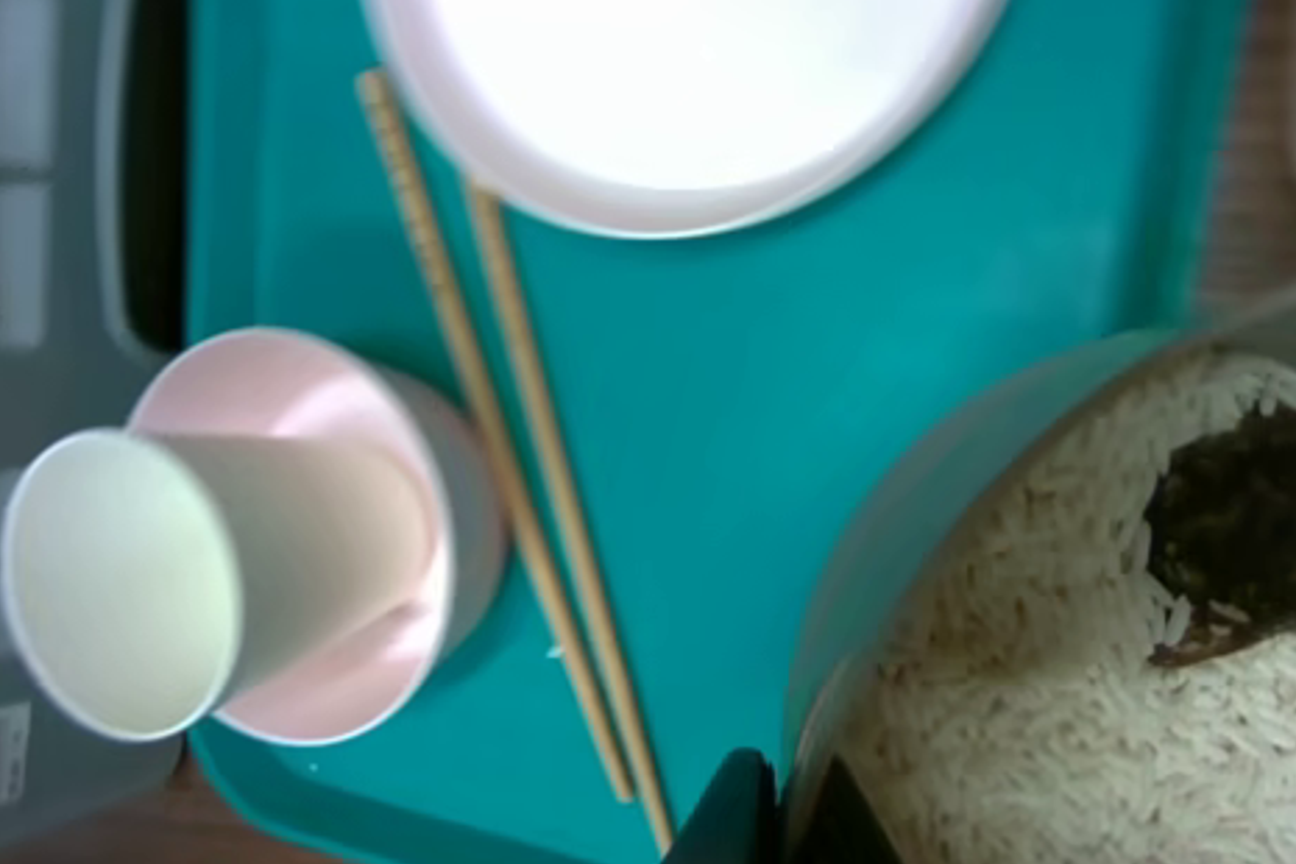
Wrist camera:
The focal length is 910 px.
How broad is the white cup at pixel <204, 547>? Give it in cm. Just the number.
6.3
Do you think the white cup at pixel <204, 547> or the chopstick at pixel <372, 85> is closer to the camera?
white cup
